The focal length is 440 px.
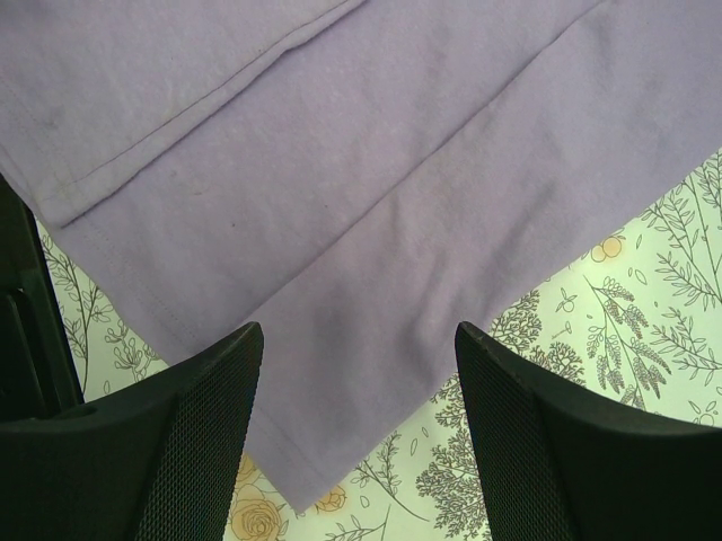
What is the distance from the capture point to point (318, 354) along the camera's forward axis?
22.2 cm

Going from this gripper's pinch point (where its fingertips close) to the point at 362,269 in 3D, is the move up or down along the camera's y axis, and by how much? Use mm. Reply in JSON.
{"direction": "up", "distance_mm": 22}

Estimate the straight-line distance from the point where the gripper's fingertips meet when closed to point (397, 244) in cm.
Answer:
7.8

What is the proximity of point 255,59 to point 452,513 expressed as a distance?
0.815 ft

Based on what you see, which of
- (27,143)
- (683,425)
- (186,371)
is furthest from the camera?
(27,143)

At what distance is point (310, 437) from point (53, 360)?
137 mm

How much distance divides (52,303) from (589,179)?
0.271 meters

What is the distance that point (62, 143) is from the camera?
0.210 m

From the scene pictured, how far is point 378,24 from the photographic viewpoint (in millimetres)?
208

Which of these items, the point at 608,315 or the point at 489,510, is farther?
the point at 608,315

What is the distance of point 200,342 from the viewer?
0.220 metres

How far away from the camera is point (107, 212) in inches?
8.47

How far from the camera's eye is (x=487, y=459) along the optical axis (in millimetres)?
112

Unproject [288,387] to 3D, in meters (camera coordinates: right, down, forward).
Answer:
(-0.037, 0.056, 0.223)

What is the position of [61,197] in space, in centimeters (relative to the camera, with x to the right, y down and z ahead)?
(-14.4, -3.7, 21.1)

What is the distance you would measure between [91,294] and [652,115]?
28.7 centimetres

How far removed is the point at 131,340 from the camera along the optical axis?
0.221 metres

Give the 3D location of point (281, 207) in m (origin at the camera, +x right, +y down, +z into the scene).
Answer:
(-0.039, -0.033, 0.216)

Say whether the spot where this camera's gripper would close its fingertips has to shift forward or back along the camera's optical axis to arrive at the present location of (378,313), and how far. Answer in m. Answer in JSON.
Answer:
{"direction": "forward", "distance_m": 0.072}

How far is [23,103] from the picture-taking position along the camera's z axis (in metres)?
0.209

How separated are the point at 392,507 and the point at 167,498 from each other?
17.9 cm

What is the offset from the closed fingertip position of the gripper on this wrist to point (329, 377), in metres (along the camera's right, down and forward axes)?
(-0.014, 0.032, 0.074)

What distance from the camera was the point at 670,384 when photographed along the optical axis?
22.8 cm

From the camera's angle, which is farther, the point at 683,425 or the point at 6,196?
the point at 6,196

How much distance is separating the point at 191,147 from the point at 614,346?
23.4 centimetres

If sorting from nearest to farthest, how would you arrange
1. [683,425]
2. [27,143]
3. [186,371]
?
[683,425], [186,371], [27,143]

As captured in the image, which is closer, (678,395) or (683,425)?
(683,425)
